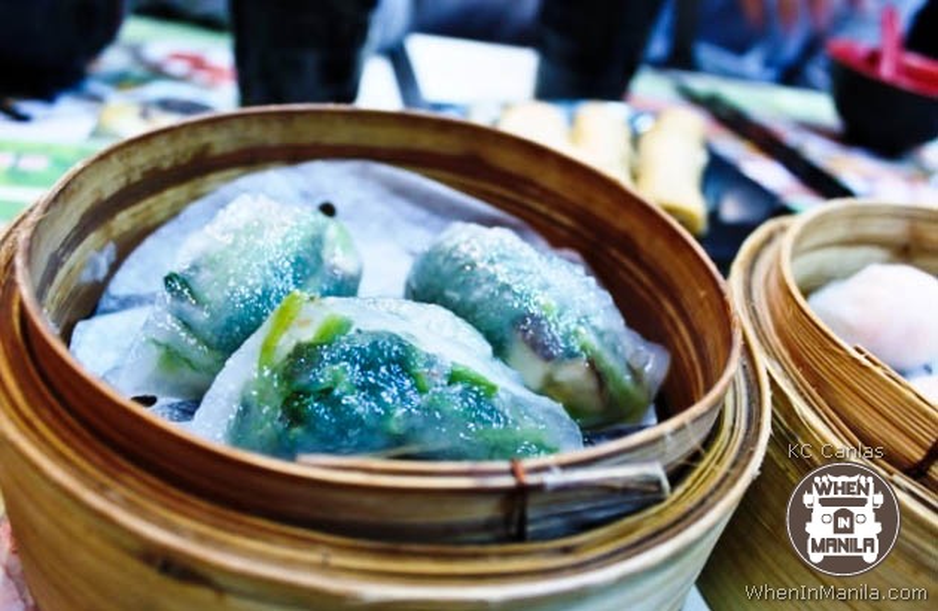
What's the camera's distance to the point at (545, 206), in millimetres? Tell me briefly. The point at (545, 206) sits 363 mm from the camera.
Measured from the camera, is the chopstick at (767, 142) farther than the yellow spring roll at (675, 167)? yes
depth of the translucent dumpling wrapper at (375, 388)
[millimetres] Use a full sentence. The translucent dumpling wrapper at (375, 388) sits 281 mm from the camera.
Please compute the straight-line distance between the yellow spring roll at (675, 167) and the translucent dumpling wrapper at (375, 388). [millimetres] Use a full sentence. The direct distance between the yellow spring roll at (675, 167) and the translucent dumpling wrapper at (375, 388) works out to 251 mm.
The point at (545, 206) and the chopstick at (767, 142): distance, in millimetres? Use a full sentence. As the crow flies, the point at (545, 206) to the chopstick at (767, 142) is 259 mm.
Tell me the distance from the viewpoint to the point at (524, 483). [millimetres] Use a full sentence. The picture puts the point at (524, 483) at a depth of 253 mm.
